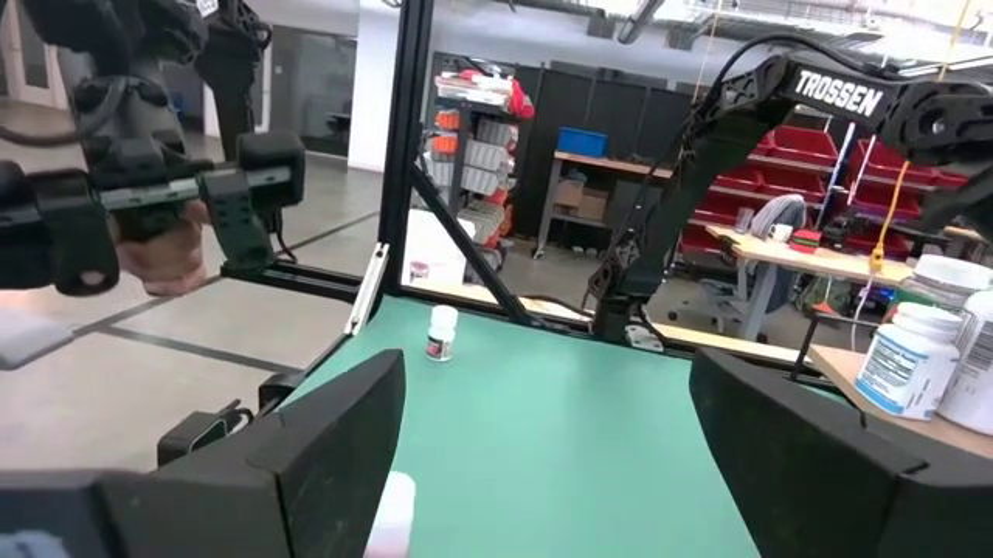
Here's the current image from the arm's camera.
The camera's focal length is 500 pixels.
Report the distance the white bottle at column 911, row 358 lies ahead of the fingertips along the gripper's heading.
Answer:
About 239 mm.
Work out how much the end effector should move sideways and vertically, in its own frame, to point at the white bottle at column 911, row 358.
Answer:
304 mm right / 133 mm down.
